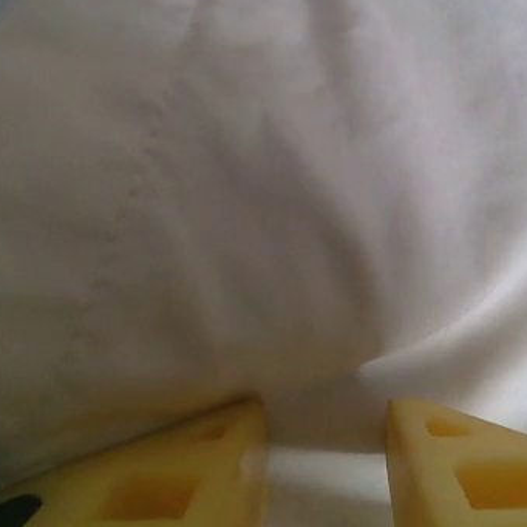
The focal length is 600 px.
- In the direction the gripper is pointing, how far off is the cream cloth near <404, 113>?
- Looks like 5 cm.
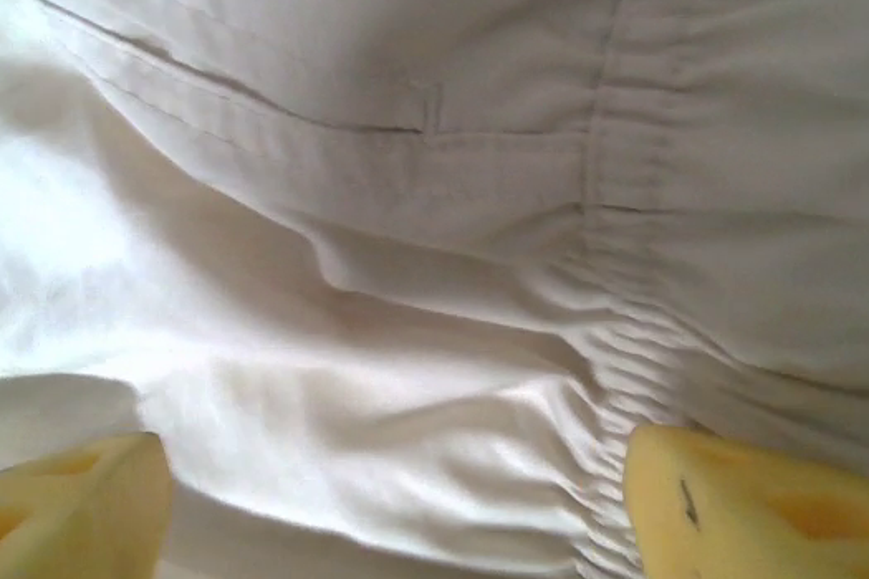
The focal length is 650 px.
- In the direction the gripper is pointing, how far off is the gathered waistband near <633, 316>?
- Looks like 2 cm.
